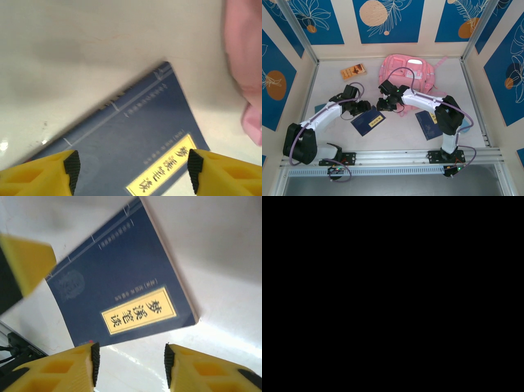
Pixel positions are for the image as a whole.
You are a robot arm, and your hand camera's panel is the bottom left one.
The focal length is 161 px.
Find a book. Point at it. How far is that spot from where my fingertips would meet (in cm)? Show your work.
Where the fingertips would meet: at (132, 351), depth: about 9.4 cm
Book: at (122, 290), depth: about 18.7 cm
Ahead = object depth - fingertip depth = 18.7 - 9.4 = 9.3 cm
Right of the fingertips: about -1.0 cm
Down from the fingertips: about -3.8 cm
Total distance = sqrt(ahead^2 + right^2 + down^2) = sqrt(9.3^2 + (-1.0)^2 + (-3.8)^2) = 10.1 cm
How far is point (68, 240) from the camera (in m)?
0.21
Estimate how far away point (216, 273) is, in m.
0.14
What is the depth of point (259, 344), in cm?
13.6
